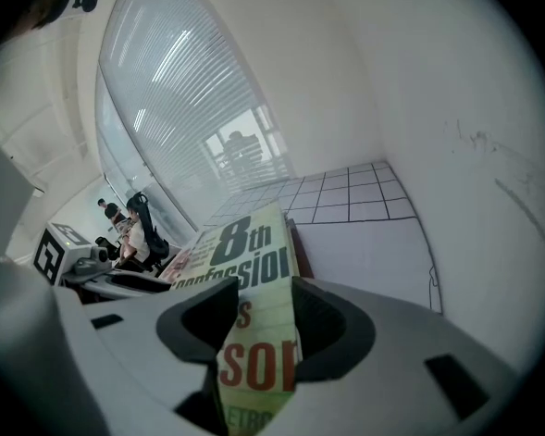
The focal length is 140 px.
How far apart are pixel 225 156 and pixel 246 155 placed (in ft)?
0.351

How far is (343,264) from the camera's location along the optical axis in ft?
0.587

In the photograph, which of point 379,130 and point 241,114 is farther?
point 241,114

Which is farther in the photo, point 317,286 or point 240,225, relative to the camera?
point 240,225

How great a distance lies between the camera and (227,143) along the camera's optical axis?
18.76 inches

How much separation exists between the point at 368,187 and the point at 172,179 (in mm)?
1062

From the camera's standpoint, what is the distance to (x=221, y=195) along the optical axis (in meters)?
0.697

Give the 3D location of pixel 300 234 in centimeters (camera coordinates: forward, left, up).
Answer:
(25.8, -5.2, -3.1)

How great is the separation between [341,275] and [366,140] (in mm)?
338

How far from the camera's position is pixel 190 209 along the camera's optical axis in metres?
0.984

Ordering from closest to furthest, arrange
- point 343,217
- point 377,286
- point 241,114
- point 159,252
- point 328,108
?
point 377,286 → point 343,217 → point 328,108 → point 241,114 → point 159,252

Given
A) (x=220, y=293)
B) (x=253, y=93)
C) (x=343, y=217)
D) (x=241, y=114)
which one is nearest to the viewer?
(x=220, y=293)

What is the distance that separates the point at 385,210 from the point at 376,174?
0.129 meters

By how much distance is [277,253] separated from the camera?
0.381 ft

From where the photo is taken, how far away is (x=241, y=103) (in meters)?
0.353

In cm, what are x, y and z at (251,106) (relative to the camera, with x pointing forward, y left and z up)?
(35.3, 6.2, 34.0)

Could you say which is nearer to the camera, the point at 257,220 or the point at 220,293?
the point at 220,293

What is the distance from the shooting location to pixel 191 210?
98.8cm

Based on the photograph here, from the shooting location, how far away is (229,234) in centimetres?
15.4

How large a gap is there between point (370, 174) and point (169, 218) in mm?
1710

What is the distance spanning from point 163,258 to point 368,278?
6.267 feet

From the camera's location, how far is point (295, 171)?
439 mm

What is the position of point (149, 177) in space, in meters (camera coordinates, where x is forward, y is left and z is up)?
(0.921, 1.052, 0.342)
